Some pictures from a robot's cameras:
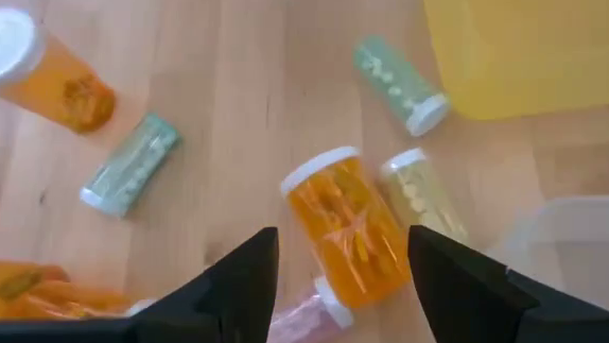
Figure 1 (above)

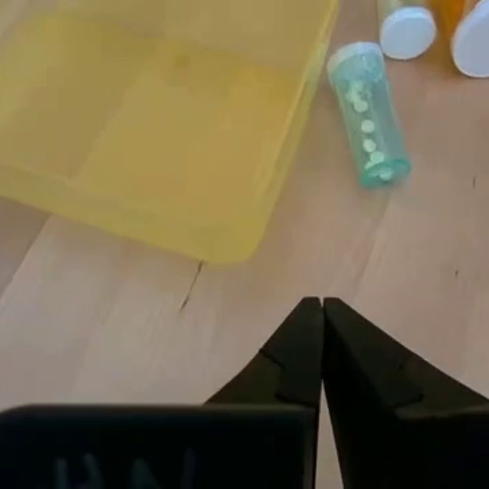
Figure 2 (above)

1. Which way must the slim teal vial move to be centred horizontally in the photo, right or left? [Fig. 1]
Left
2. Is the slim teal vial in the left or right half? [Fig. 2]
Right
